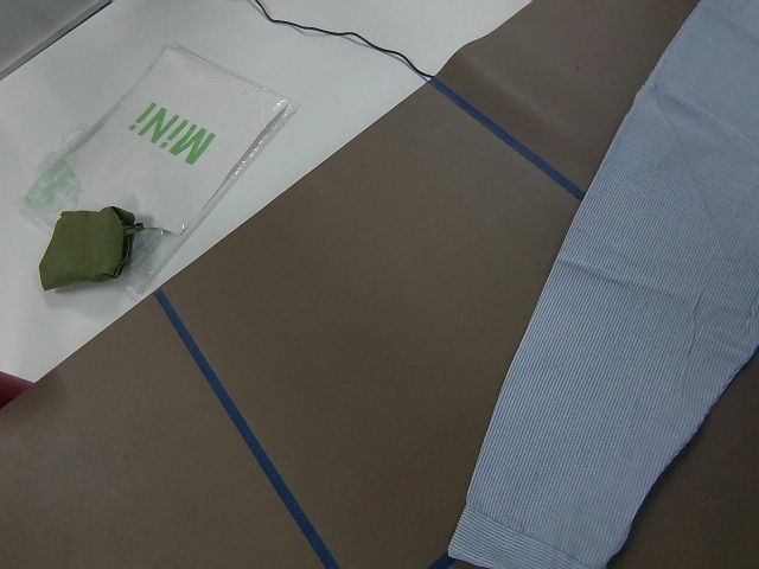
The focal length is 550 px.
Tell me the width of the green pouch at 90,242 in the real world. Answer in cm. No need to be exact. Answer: Edge to edge, the green pouch at 90,242 spans 12 cm.
